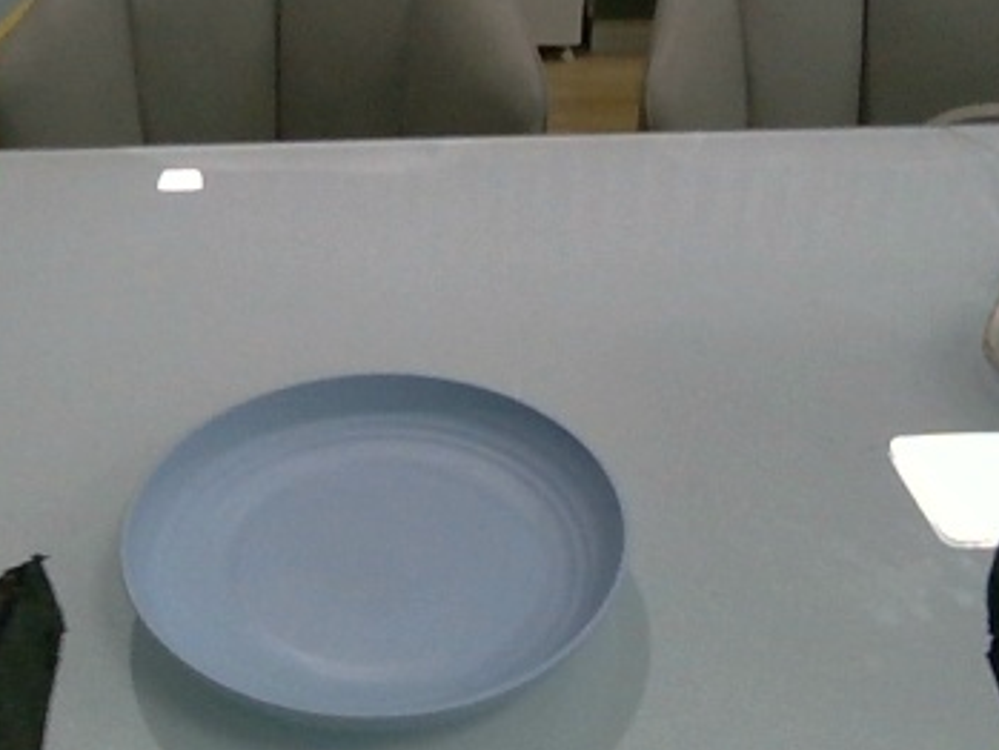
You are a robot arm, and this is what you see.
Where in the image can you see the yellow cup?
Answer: I don't see any yellow cup in this image.
How far sideways must you move the gripper to be aligned with the plate @ (373, 539) (meters)? Reply in plain English.
Answer: About 0.014 metres left.
